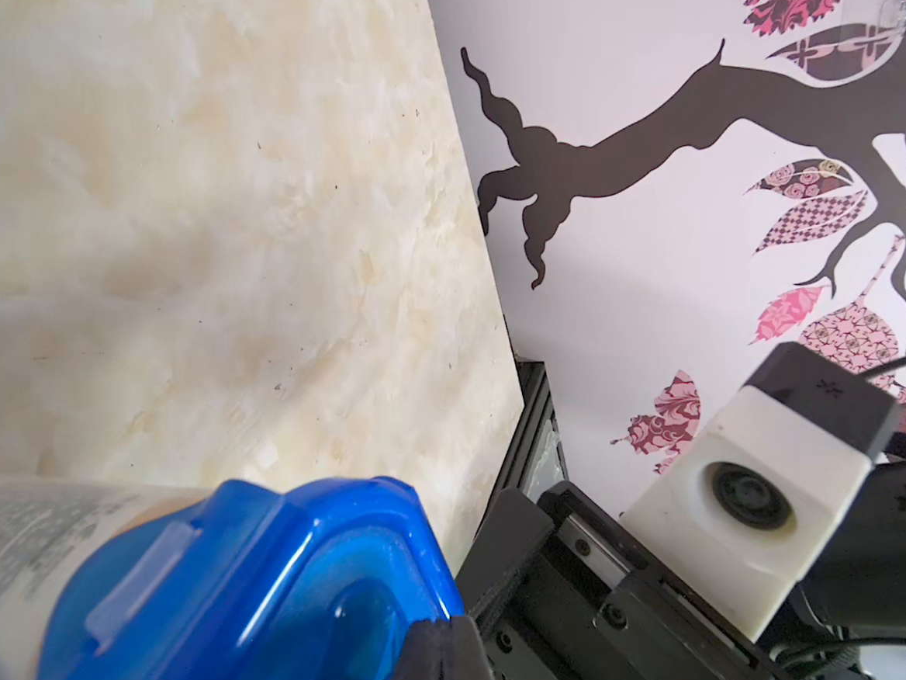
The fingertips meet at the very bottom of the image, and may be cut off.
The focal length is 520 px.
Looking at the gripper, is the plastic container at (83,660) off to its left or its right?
Left.
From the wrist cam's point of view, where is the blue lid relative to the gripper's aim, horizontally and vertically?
1 in to the left, 1 in up.
